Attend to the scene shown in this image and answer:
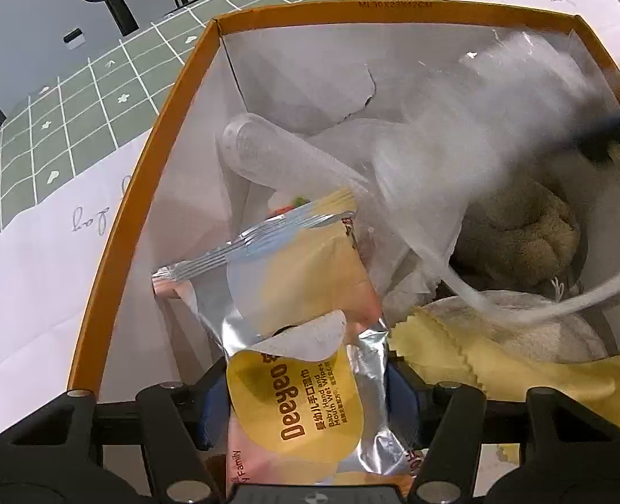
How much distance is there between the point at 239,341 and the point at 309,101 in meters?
0.176

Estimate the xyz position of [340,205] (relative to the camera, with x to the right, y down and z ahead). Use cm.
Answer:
(1.3, -1.9, 17.8)

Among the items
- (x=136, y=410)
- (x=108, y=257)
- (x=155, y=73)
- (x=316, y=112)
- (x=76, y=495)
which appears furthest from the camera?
(x=155, y=73)

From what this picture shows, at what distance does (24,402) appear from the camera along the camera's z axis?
0.797 feet

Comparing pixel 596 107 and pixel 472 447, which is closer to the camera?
pixel 472 447

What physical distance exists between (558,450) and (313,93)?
24.1 centimetres

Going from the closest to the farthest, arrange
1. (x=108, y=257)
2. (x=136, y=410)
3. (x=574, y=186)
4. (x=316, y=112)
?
1. (x=136, y=410)
2. (x=108, y=257)
3. (x=574, y=186)
4. (x=316, y=112)

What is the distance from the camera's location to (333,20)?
21.5 centimetres

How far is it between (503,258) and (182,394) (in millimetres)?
160

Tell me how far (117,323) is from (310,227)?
0.276 feet

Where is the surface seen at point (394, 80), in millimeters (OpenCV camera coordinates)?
(51, -105, 243)

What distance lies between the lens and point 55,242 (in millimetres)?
310

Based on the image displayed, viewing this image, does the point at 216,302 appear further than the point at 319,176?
No

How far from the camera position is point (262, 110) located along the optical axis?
10.58 inches

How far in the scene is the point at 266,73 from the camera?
0.806 ft

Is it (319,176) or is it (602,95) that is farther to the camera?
(319,176)

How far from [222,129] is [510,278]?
0.179 meters

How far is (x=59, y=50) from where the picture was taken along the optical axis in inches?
56.09

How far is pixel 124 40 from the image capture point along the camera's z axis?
0.466 meters

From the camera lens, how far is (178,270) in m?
0.170

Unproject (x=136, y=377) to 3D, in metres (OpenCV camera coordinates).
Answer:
(-0.069, 0.049, 0.156)

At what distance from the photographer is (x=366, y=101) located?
259mm

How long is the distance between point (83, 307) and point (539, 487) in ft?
0.970
